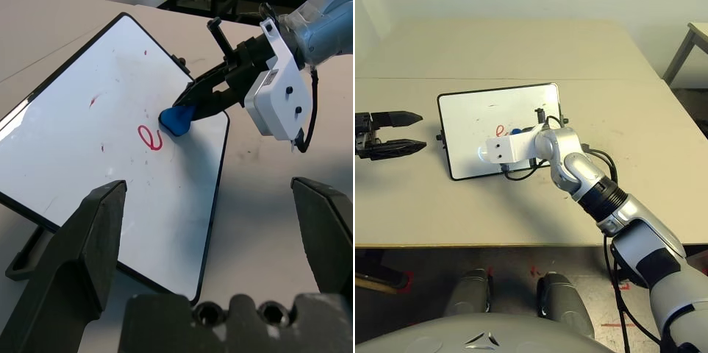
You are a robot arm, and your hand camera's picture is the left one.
point-to-point distance the spot at pixel (137, 276)–the whiteboard at (99, 140): 0.120 m
point-to-point distance the spot at pixel (292, 268)–the spot at pixel (178, 200): 0.132 m
point-to-point distance the spot at pixel (309, 219)–the spot at pixel (142, 139): 0.215 m
point-to-point distance the spot at pixel (79, 290)–the spot at pixel (328, 311): 0.065 m
farther of the spot at pixel (79, 290) and the spot at pixel (142, 139): the spot at pixel (142, 139)
